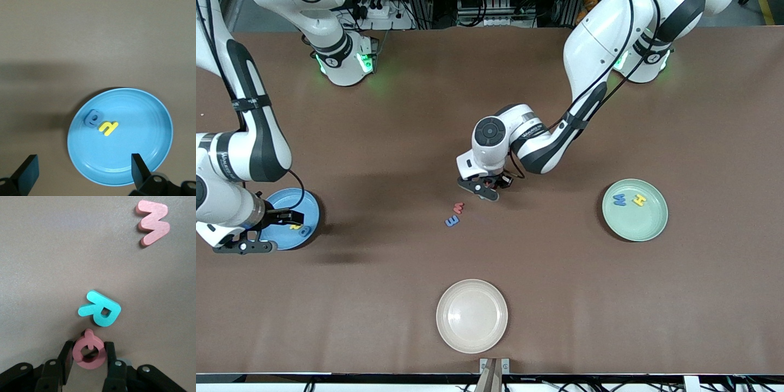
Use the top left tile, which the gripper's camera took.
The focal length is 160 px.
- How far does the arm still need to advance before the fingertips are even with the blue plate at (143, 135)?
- 14.5 cm from the fingertips.
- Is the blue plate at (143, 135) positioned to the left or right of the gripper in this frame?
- Right.
